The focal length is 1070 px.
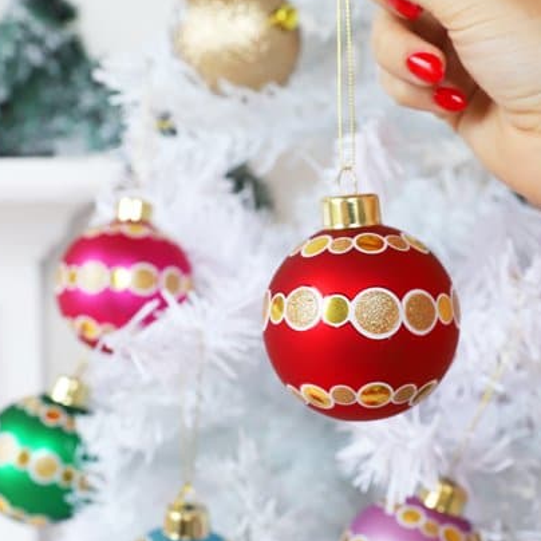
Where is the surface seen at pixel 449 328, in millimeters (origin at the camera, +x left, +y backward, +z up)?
(-87, -524, -28)

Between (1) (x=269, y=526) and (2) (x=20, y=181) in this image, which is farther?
(2) (x=20, y=181)

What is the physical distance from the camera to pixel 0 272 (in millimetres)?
1229

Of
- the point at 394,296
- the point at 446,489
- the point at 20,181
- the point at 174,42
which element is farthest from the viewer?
the point at 20,181

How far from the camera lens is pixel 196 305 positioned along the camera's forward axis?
729 millimetres

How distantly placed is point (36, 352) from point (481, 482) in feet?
2.03

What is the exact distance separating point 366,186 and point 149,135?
0.20 m

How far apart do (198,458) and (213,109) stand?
0.28 metres

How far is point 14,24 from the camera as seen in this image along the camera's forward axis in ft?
3.75

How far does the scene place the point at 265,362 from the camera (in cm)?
86

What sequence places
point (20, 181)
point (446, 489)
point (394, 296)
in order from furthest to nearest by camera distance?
point (20, 181) > point (446, 489) > point (394, 296)

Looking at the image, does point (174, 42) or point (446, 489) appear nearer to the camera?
point (446, 489)

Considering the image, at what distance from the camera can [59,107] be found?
1173 millimetres

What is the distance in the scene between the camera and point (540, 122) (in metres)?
0.66

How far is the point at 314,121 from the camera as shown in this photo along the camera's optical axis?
0.87m

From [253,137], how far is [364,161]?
14 cm

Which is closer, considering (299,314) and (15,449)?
(299,314)

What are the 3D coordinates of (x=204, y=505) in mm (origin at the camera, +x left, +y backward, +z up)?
(47, -767, -167)

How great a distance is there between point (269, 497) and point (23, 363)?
19.9 inches

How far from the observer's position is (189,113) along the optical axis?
2.86 feet

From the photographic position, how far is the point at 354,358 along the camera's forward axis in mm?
503

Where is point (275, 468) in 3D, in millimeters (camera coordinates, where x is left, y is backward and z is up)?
(-4, -874, -160)

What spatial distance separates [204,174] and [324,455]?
9.9 inches
